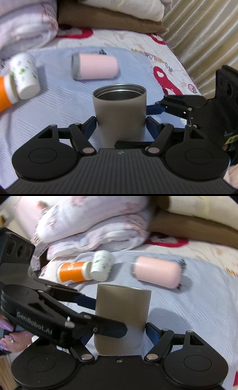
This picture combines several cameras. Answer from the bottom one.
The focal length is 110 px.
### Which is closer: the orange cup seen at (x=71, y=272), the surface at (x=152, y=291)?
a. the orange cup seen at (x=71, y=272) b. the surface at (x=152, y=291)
b

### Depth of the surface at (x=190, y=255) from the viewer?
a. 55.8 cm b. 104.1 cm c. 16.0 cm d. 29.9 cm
d

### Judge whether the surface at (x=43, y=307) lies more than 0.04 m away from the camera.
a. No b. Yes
b

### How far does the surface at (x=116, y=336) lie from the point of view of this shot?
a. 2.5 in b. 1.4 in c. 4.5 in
c

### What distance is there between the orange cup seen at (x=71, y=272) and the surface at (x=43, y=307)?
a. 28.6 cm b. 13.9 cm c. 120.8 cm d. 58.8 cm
a

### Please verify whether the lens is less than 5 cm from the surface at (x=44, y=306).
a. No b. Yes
a

